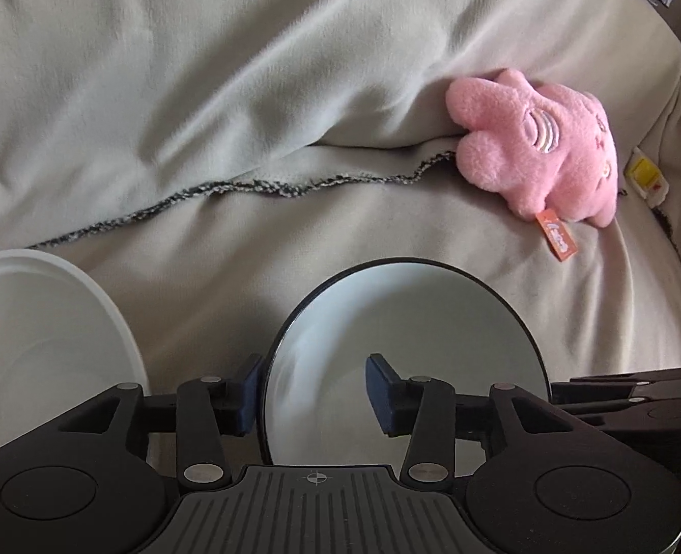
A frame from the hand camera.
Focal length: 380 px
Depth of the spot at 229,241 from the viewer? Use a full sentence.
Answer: Seen from the camera, the spot at 229,241 lies at a depth of 24.1 centimetres.
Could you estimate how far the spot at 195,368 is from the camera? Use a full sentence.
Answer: Seen from the camera, the spot at 195,368 lies at a depth of 19.0 centimetres.
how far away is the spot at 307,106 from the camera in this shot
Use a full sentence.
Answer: Relative to the camera, the spot at 307,106 sits at a depth of 24.8 centimetres.
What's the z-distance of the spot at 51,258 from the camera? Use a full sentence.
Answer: Measured from the camera, the spot at 51,258 is 12.2 centimetres away.
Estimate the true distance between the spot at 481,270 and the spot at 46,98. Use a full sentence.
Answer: The segment joining the spot at 481,270 and the spot at 46,98 has a length of 33.0 centimetres.
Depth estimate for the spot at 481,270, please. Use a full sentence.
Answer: The distance from the camera to the spot at 481,270 is 28.0 centimetres.
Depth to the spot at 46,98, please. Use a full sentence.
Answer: The range from the camera to the spot at 46,98 is 16.4 centimetres.
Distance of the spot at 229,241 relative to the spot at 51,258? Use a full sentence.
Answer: Between the spot at 51,258 and the spot at 229,241, the distance is 12.8 centimetres.
